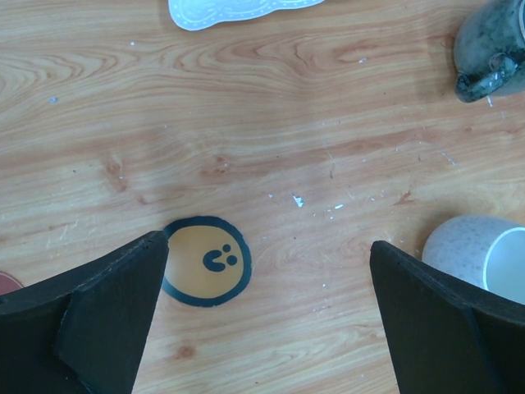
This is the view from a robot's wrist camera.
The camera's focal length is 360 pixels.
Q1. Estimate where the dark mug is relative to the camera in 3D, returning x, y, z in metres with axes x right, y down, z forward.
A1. [0.219, -0.141, 0.302]

